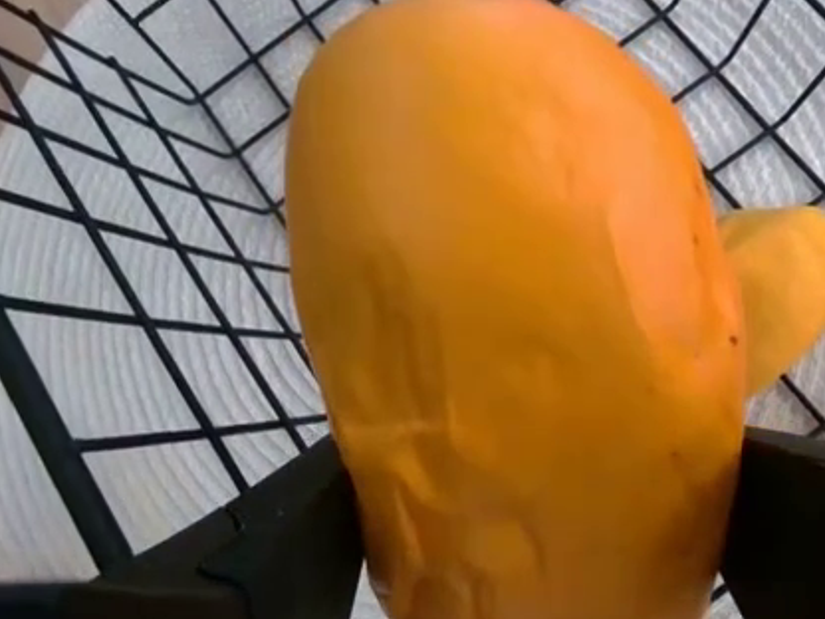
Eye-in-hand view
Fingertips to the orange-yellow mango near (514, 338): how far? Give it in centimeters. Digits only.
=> 4.0
